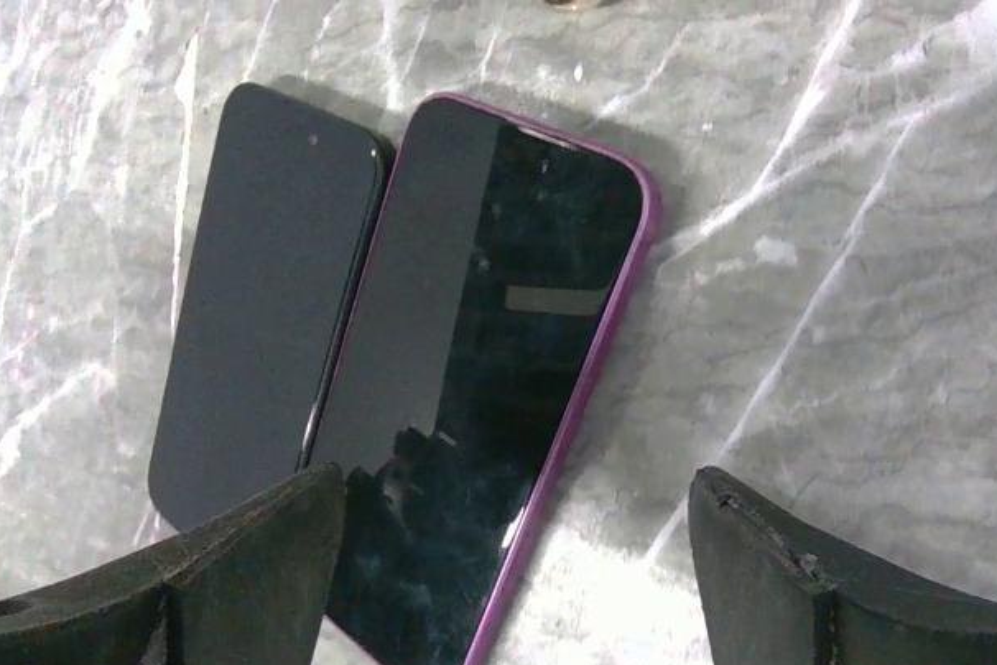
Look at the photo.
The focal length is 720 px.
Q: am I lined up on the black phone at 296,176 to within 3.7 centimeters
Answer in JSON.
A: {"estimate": false}
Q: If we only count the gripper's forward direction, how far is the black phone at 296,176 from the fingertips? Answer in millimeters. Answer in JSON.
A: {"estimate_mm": 91}
